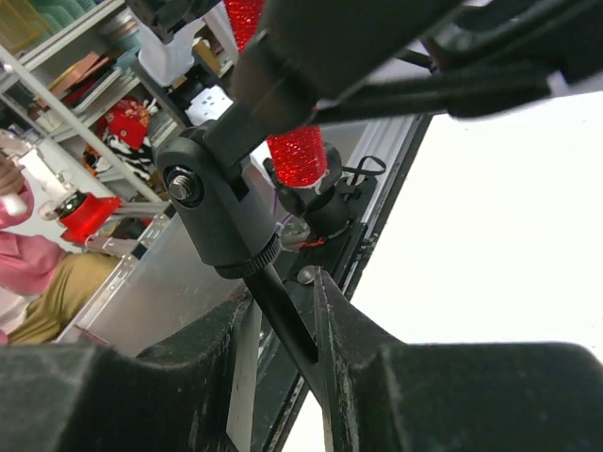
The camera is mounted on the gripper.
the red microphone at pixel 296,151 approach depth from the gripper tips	12cm
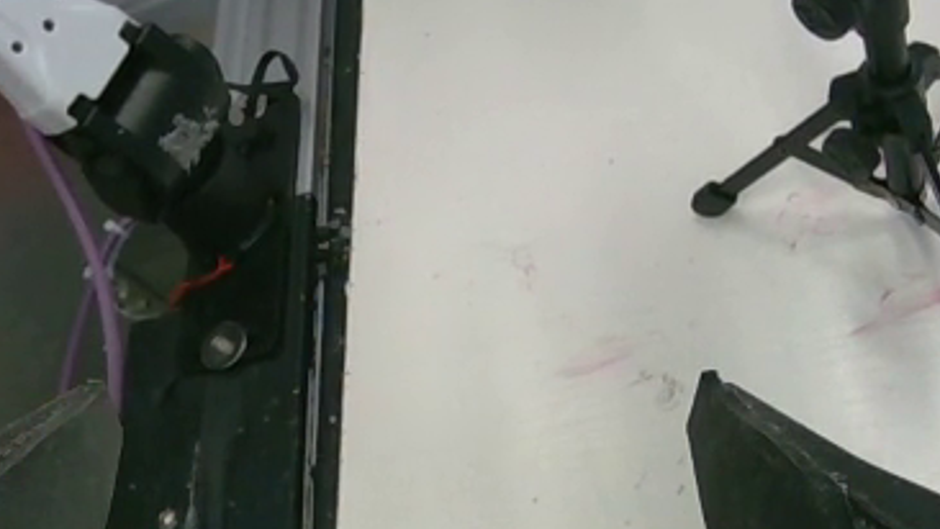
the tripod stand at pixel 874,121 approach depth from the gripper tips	21cm
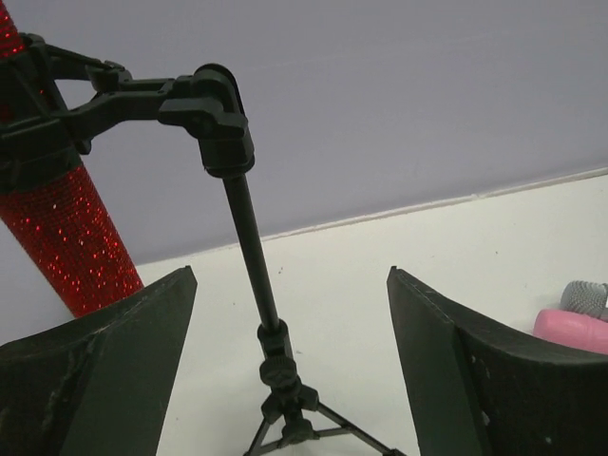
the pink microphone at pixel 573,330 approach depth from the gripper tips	7cm
